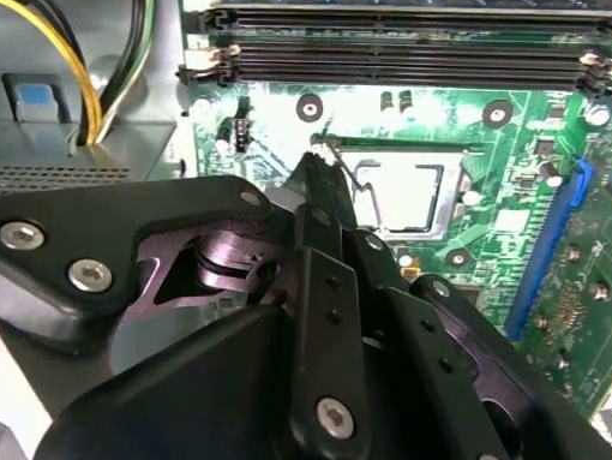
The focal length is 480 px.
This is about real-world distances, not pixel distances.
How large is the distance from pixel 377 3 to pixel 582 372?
0.162 m

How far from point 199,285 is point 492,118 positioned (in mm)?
141

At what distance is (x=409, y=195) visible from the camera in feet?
0.690

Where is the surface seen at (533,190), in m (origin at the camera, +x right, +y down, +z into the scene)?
(0.100, -0.017, 0.212)

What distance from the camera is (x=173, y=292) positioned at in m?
0.108

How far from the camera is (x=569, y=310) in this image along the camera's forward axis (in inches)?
8.05

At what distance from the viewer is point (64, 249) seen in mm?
71

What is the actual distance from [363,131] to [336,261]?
0.351 ft

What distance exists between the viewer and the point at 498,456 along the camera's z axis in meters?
0.071

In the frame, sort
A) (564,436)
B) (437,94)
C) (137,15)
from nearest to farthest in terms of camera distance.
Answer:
(564,436) < (137,15) < (437,94)

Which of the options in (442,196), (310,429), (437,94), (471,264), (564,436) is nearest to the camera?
(310,429)

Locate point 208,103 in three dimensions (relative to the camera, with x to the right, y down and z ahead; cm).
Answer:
(-4.0, -5.1, 19.0)

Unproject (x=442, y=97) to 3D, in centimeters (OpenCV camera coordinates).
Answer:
(5.4, -5.2, 18.8)

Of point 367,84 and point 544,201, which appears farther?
point 544,201

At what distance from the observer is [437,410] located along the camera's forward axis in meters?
0.075

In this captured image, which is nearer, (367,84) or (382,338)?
(382,338)

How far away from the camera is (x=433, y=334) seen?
0.310 ft

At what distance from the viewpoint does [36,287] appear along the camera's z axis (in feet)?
0.209

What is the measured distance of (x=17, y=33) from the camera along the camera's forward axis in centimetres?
18.5

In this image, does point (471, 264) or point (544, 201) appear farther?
point (471, 264)

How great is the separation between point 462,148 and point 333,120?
0.183ft

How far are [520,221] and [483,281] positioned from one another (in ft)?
0.127

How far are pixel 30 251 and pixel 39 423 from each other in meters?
0.024
